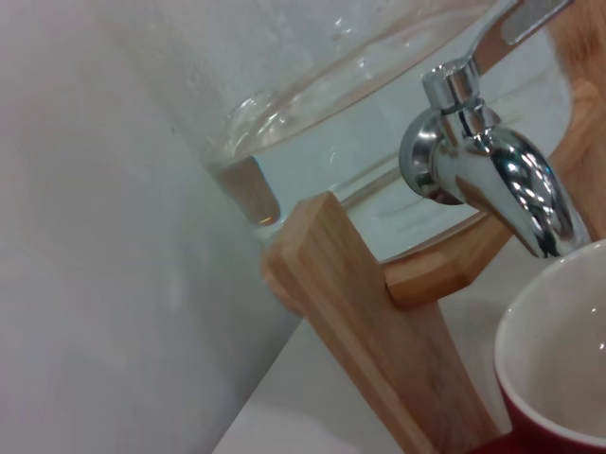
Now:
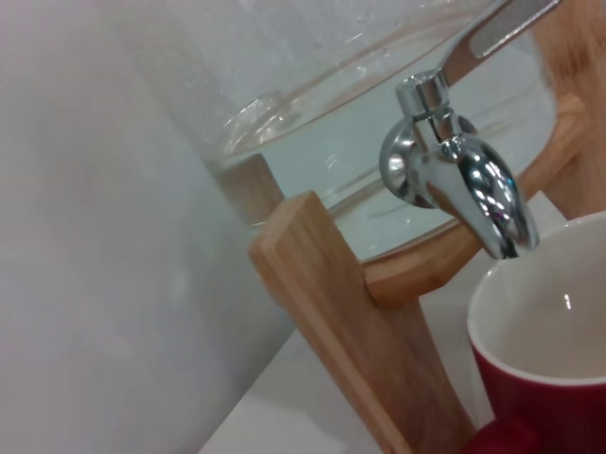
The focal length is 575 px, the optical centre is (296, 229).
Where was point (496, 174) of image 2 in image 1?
[534, 165]
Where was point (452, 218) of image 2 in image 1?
[474, 214]
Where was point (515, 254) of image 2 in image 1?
[557, 253]
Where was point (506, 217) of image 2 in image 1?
[546, 209]
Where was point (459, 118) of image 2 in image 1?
[489, 110]
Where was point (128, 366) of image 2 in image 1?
[127, 380]
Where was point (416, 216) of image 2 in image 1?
[432, 213]
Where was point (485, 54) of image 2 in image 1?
[516, 40]
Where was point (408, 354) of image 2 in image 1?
[432, 357]
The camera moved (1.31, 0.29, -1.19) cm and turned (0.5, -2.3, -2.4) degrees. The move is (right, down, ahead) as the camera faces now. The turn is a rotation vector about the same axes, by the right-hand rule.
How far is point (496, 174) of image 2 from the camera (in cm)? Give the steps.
Same point in image 1: (534, 165)
Lens distortion: small
With the camera's turn undone = (534, 165) rotated by (-0.5, 2.3, 2.4) degrees = (564, 180)
Parallax in x = 564 - 496 = 68 px
Pixels from centre = 564 - 296 = 268 px
Depth = (focal length * move right - pixels from centre * move ahead) / parallax = (575 * 1.31 - 268 * (-1.19)) / 68 = (753.25 - (-318.92)) / 68 = 1072.17 / 68 = 15.8 cm
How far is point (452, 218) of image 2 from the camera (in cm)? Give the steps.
Same point in image 1: (474, 214)
Lens distortion: small
With the camera's turn undone = (474, 214) rotated by (-0.5, 2.3, 2.4) degrees = (500, 227)
Parallax in x = 500 - 452 = 48 px
Pixels from centre = 500 - 296 = 204 px
Depth = (focal length * move right - pixels from centre * move ahead) / parallax = (575 * 1.31 - 204 * (-1.19)) / 48 = (753.25 - (-242.76)) / 48 = 996.01 / 48 = 20.8 cm
